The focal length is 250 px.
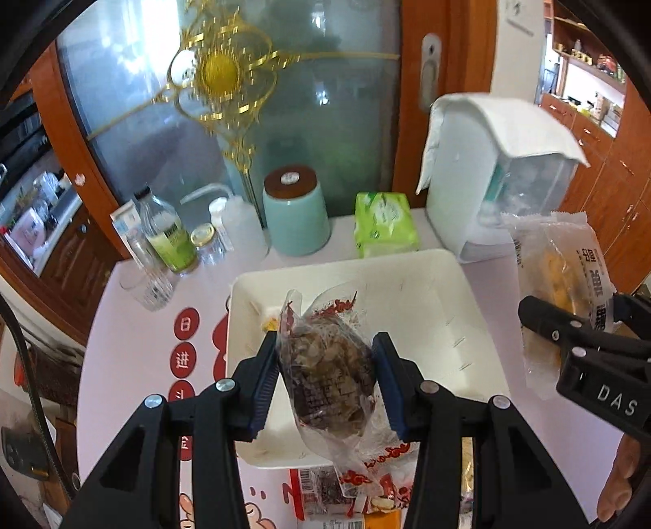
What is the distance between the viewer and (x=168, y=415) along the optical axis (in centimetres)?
6.0

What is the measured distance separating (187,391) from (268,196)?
1.083 ft

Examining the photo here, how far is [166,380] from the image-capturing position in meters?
0.32

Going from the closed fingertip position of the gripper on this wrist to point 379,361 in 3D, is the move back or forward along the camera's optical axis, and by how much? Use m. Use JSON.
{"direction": "back", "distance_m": 0.033}

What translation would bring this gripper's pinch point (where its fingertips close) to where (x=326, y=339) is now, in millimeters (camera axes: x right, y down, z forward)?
(1, -9, -31)

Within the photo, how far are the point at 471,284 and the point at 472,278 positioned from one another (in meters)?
0.01

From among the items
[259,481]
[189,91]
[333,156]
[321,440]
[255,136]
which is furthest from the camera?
[333,156]

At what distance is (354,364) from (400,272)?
0.922 feet

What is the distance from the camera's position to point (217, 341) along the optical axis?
364 mm

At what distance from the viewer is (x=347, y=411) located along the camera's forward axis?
0.10 meters

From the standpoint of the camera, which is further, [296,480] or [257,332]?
[257,332]

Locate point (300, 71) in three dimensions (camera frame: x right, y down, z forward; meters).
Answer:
(-0.038, -0.326, 0.300)

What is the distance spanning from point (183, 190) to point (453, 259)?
0.50 meters

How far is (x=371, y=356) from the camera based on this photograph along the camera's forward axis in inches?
4.03

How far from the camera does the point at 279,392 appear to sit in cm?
31.2

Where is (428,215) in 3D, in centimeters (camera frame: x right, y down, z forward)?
(21.4, -12.2, 47.0)

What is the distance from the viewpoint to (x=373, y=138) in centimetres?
43.3

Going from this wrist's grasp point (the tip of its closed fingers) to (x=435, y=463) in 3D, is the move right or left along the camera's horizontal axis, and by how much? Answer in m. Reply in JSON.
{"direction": "right", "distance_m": 0.027}

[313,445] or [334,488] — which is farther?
[334,488]

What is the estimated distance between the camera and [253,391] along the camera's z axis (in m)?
0.07

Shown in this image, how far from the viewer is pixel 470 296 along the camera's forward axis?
0.29 m

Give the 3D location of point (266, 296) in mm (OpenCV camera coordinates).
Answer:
(-85, 31, 365)

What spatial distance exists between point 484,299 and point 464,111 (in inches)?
12.10

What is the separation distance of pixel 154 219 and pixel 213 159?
0.509 ft

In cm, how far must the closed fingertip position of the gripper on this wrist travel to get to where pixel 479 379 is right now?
26.0

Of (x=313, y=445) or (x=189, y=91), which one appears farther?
(x=189, y=91)

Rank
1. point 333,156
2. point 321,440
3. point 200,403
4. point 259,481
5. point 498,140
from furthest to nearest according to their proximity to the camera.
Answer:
point 333,156 → point 259,481 → point 498,140 → point 321,440 → point 200,403
